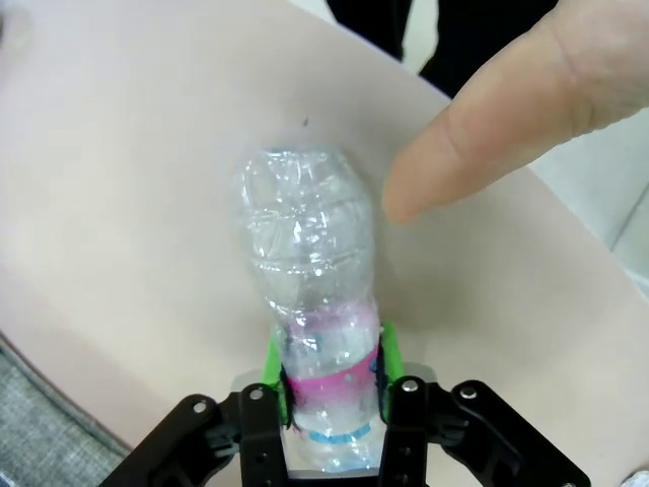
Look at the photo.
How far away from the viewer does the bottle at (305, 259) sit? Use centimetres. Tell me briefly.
Estimated at 12.8 cm.
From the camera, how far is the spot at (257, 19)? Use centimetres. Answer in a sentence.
It's 14.7 cm away.
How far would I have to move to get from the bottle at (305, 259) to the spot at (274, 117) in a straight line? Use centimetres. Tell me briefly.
Around 7.0 cm.
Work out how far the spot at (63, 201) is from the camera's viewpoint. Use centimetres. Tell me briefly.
Somewhere near 17.2 cm.
